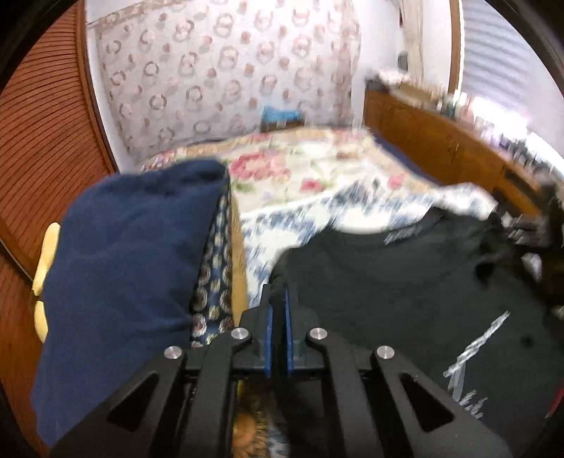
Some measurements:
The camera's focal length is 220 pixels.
- How far would I have to move to get from point (142, 346) to point (407, 345) in a straight line (inches)?
- Close to 7.7 in.
- Find the real distance, not the image one, between point (170, 324) and point (206, 184). Report lengths in inches.
- Looks like 4.4 in.
- Point (414, 138) vs point (206, 184): is the first one farther from the camera?
- yes
- What distance separates point (170, 324) from the camera (inches)?
- I'd say 3.8 in.
